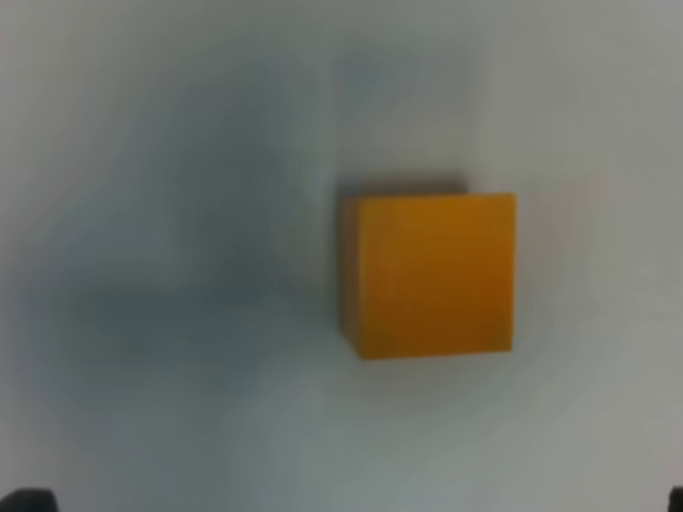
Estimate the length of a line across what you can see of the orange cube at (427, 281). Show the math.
Physical size ≈ 4.7 cm
Edges: (427, 194), (427, 356)
Size in the image = 356 - 194 = 162 px
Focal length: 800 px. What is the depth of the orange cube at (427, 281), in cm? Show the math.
Depth = focal length * physical size / size in the image = 800 * 4.7 / 162 = 23.2 cm
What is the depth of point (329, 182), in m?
0.267
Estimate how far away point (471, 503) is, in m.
0.282
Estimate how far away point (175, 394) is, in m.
0.265
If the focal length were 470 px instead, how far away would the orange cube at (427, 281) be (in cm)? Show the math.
Depth = focal length * physical size / size in the image = 470 * 4.7 / 162 = 13.6 cm
